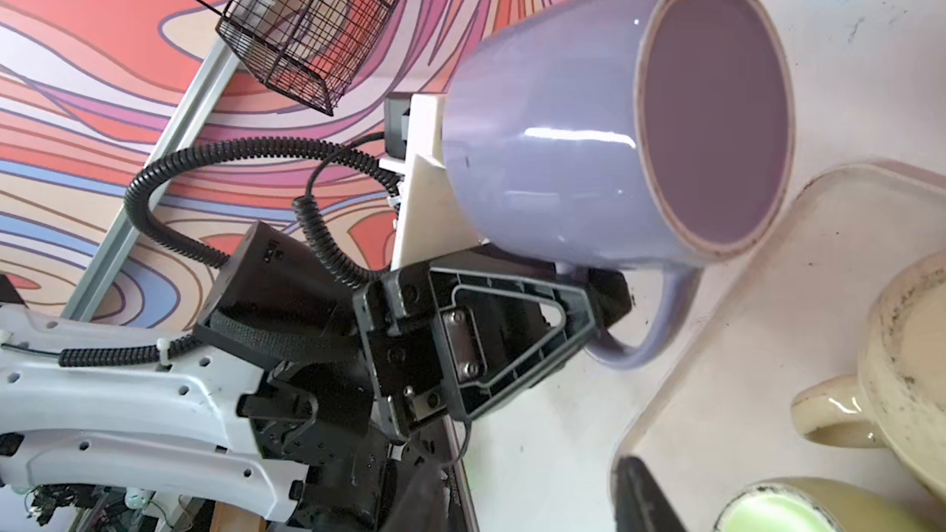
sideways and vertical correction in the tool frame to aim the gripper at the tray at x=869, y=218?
21.6 cm to the right, then 6.7 cm down

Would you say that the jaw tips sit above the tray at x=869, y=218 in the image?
no

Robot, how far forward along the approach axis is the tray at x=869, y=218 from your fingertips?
20.9 cm

